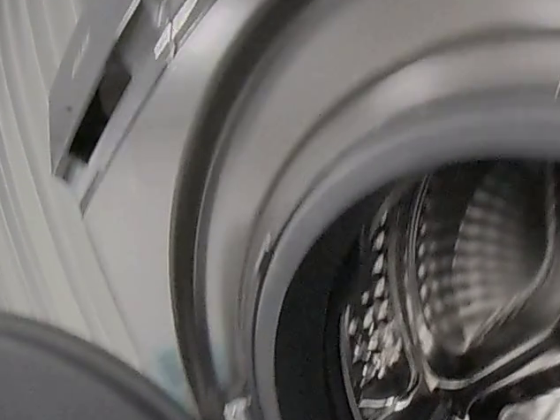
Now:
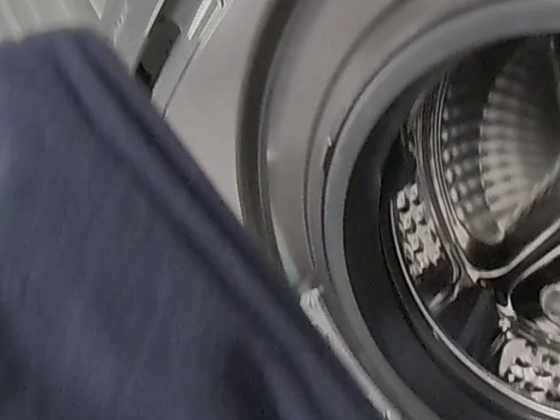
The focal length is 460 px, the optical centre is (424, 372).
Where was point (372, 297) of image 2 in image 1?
[304, 415]
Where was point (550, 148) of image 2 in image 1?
[531, 256]
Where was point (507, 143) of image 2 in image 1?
[487, 244]
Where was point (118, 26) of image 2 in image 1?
[78, 60]
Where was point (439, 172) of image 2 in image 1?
[411, 267]
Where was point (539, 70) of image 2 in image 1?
[531, 176]
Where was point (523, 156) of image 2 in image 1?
[502, 261]
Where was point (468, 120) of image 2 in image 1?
[450, 215]
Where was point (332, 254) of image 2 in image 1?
[261, 369]
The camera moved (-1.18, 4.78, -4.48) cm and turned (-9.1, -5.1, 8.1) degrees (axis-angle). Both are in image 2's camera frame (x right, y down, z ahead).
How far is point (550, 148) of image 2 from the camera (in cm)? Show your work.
In image 1: (531, 256)
Lens distortion: too large to triangulate
Depth by eye ≈ 46.5 cm
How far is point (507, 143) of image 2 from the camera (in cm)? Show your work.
In image 1: (487, 244)
Lens distortion: too large to triangulate
Depth by eye ≈ 49.7 cm
